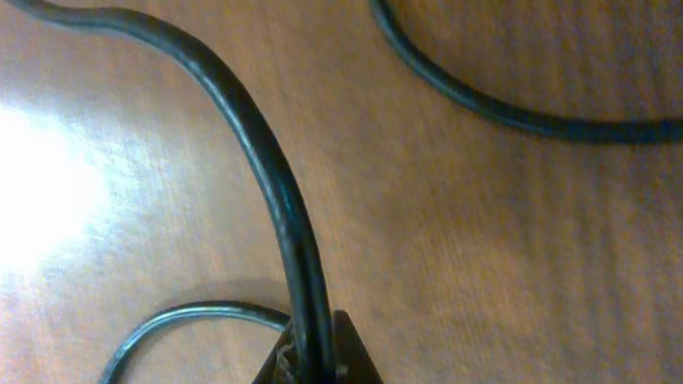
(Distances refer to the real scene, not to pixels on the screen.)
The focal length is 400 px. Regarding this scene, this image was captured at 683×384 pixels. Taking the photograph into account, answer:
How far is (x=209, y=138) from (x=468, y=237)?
9.5 centimetres

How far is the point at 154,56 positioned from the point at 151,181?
0.049 meters

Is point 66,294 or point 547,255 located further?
point 66,294

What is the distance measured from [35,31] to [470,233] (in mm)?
196

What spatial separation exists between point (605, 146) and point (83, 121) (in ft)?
0.609

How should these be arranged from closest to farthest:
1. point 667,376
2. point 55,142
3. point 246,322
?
1. point 667,376
2. point 246,322
3. point 55,142

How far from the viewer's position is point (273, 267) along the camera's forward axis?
0.441 feet

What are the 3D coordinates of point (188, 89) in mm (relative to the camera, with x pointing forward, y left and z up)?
(146, 57, 38)

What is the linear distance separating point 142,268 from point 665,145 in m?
0.173

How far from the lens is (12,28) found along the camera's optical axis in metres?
0.170

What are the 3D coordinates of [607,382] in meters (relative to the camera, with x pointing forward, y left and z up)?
(0.110, -0.073, -0.052)

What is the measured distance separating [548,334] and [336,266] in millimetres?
65

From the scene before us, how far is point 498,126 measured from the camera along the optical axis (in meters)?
0.120

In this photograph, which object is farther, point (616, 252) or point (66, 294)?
point (66, 294)

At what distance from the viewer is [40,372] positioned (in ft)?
0.513

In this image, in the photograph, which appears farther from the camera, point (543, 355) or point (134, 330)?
point (134, 330)

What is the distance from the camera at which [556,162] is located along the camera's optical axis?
116mm

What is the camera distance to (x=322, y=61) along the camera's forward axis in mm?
134

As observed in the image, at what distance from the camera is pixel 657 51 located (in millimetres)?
111

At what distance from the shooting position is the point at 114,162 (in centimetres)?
15.2

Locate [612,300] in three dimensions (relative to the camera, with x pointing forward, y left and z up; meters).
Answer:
(0.111, -0.075, -0.030)

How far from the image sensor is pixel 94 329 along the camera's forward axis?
15.1cm

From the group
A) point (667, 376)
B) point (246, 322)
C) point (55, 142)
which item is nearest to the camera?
point (667, 376)
